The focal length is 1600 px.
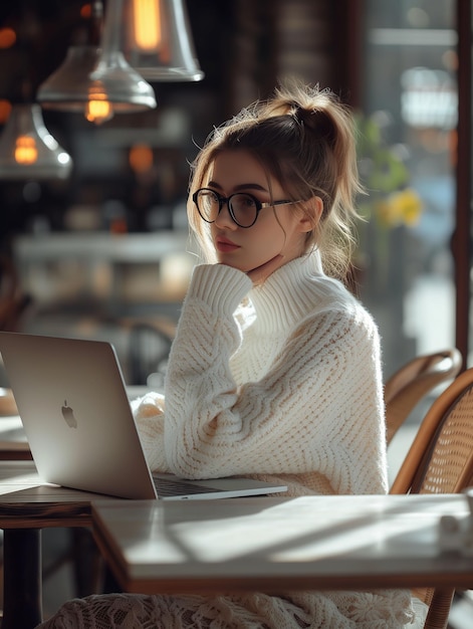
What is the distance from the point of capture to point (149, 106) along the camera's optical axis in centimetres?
391

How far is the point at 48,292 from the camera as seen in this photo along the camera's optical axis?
12.2 meters

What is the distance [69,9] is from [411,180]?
5.81m

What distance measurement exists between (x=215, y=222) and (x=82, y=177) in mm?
10602

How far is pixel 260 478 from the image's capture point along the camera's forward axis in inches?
93.3

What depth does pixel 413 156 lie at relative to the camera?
7.42 meters

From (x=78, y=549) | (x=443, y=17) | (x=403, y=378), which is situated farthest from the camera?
(x=443, y=17)

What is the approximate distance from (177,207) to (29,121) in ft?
26.0

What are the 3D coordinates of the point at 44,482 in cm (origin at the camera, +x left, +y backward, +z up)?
(29, -241, -25)

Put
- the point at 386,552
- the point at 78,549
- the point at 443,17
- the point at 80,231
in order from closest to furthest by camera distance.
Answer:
the point at 386,552 → the point at 78,549 → the point at 443,17 → the point at 80,231

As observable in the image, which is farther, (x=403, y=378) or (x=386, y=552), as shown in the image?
(x=403, y=378)

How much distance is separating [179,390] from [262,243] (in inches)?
12.4

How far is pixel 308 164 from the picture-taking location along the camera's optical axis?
2616 mm

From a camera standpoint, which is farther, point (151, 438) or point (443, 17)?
point (443, 17)

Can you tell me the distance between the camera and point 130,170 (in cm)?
1301

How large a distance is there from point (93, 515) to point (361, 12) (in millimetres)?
7232

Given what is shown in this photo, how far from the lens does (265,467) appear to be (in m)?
2.33

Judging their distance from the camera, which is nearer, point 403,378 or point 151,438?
point 151,438

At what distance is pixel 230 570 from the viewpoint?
5.12 ft

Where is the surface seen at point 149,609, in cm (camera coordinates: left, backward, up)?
(11, -204, -38)

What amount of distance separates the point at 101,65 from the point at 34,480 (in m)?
1.51

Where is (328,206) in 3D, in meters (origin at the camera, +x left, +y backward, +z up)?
(-0.15, -2.67, 0.18)

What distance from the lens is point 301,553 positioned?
1.64m
